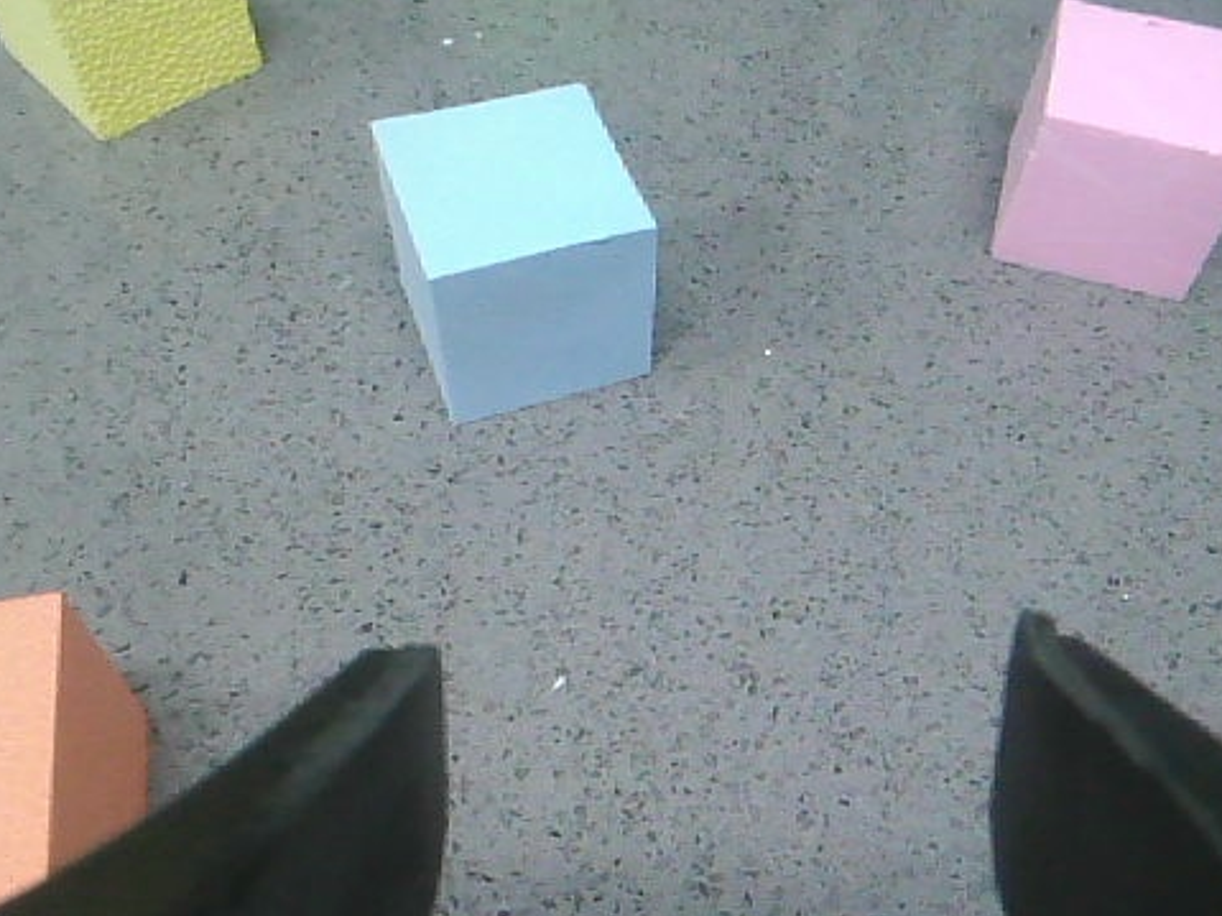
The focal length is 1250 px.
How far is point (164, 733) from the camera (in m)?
0.293
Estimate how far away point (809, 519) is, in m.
0.342
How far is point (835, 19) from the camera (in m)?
0.476
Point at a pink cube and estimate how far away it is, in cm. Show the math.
Pixel: (1131, 144)
Endpoints: (1105, 283), (1166, 19)
Span in the image = √((1166 − 1105)² + (283 − 19)²) = 271 px
Actual span ≈ 8.2 cm
Distance from the camera = focal length × actual span / span in the image = 1250 × 8.2 / 271 = 37.8 cm
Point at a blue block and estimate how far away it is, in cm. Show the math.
Pixel: (519, 243)
Endpoints: (496, 100), (560, 397)
Span in the image = √((560 − 496)² + (397 − 100)²) = 304 px
Actual span ≈ 8.3 cm
Distance from the camera = focal length × actual span / span in the image = 1250 × 8.3 / 304 = 34.1 cm
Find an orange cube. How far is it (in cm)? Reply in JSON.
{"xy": [6, 741], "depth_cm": 22.8}
